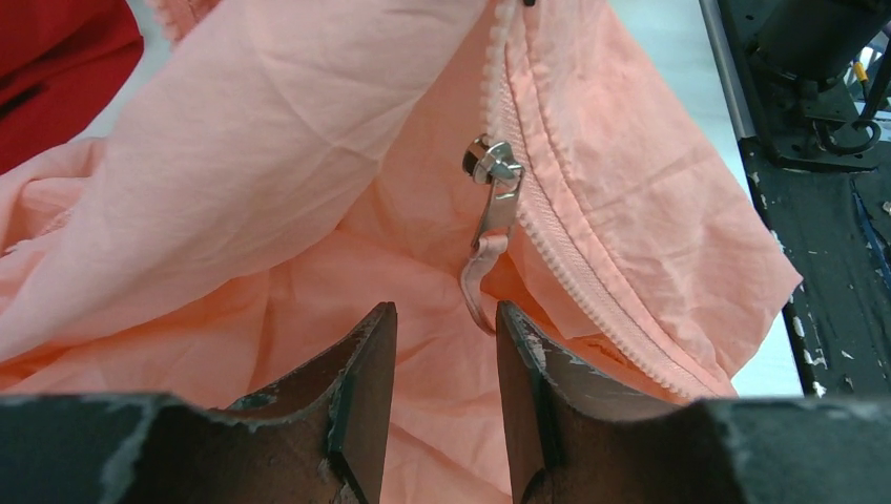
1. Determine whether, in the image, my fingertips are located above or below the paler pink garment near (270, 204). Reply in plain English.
In the image, the fingertips are below the paler pink garment near (270, 204).
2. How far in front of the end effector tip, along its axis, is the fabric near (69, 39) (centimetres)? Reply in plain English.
Along the tool axis, the fabric near (69, 39) sits beyond the tool tip by 18.6 centimeters.
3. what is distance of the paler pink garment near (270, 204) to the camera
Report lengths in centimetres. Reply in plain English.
Along the camera's viewing axis, the paler pink garment is 7.9 centimeters out.
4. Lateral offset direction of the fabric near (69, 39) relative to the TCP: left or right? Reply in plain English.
With respect to the fingers, the fabric near (69, 39) is located on the left.
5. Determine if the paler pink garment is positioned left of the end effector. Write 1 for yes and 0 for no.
1
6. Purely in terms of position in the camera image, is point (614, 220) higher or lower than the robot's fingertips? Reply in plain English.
In the camera image, point (614, 220) appears higher than the robot's fingertips.
